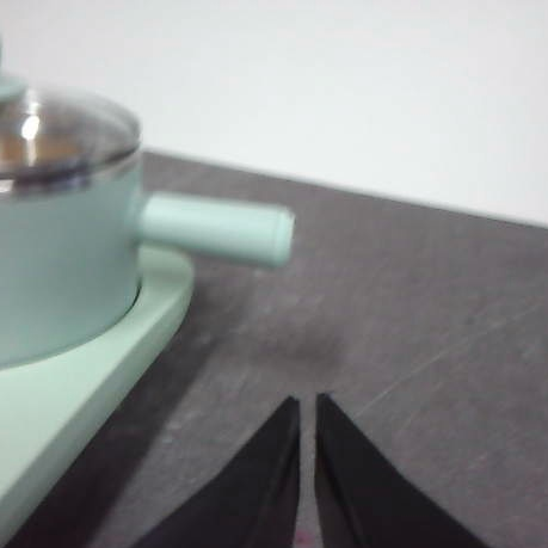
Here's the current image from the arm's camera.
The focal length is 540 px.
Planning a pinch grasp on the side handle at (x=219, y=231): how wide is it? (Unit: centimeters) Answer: about 3.1 centimeters
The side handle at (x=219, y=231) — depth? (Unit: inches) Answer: about 10.7 inches
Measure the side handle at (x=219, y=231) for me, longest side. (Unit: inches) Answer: about 3.1 inches
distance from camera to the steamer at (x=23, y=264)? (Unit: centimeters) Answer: about 23.0 centimeters
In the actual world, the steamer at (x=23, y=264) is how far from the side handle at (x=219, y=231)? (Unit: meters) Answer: about 0.089 meters
